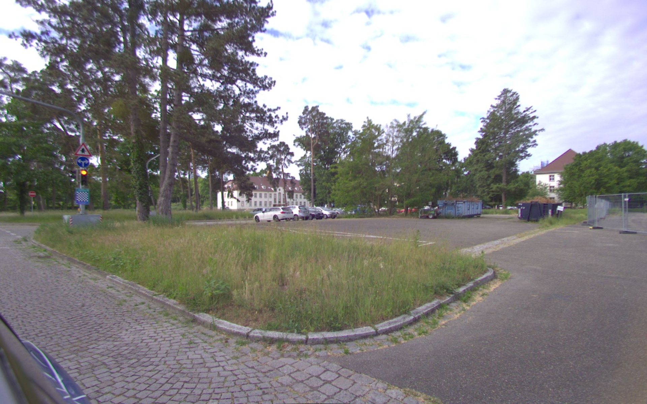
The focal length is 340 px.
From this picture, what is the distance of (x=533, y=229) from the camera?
2121 centimetres

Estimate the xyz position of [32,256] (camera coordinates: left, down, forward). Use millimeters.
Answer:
(9660, 1835, 11368)

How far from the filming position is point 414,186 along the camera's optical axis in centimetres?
3393

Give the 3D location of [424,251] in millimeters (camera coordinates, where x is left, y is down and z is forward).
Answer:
(-2511, 1176, 7934)

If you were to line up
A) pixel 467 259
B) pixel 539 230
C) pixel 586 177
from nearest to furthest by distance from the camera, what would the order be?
pixel 467 259, pixel 539 230, pixel 586 177

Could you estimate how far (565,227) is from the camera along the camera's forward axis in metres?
22.1

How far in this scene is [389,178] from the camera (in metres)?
30.8

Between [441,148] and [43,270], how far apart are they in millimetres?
28951

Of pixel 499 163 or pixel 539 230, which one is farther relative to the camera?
pixel 499 163

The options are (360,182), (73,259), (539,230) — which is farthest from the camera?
(360,182)

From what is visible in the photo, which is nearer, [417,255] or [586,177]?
[417,255]

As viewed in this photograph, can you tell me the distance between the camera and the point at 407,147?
32762 millimetres

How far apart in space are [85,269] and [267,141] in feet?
55.4

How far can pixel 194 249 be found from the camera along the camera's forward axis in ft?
22.6

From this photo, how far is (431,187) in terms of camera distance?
34649 millimetres

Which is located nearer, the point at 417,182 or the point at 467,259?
the point at 467,259

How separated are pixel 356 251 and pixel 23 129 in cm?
5040

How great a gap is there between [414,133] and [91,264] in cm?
3068

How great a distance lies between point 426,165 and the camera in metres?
32.8

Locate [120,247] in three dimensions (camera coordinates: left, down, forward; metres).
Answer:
(5.17, 1.19, 8.76)

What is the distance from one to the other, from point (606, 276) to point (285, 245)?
6819mm

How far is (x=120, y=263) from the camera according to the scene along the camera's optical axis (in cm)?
789

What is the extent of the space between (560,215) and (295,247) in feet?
98.3
